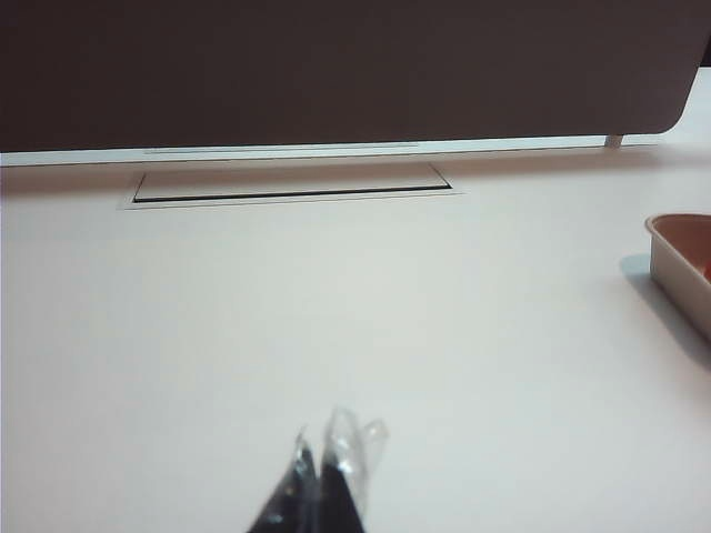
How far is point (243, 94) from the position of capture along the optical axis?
64.2cm

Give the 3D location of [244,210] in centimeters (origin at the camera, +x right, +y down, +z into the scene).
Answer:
(-13.3, -6.4, 55.7)

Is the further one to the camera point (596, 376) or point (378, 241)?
point (378, 241)

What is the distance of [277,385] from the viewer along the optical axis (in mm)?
326

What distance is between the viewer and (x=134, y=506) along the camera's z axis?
0.251 meters

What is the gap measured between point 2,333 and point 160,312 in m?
0.107

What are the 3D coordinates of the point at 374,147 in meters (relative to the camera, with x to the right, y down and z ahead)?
(0.015, -0.178, 0.743)

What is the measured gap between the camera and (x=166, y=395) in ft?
1.037

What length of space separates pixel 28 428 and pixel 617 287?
447 mm

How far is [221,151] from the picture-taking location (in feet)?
2.294

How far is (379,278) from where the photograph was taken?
0.444m

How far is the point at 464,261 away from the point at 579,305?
0.350 ft

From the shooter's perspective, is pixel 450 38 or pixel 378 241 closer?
pixel 378 241

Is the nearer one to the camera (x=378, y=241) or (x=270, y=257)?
(x=270, y=257)

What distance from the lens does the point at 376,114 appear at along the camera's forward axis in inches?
27.19

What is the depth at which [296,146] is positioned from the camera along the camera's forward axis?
0.698m

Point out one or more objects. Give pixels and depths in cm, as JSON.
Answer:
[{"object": "lunchbox", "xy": [683, 268], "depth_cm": 38.6}]

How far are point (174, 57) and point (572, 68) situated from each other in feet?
1.718
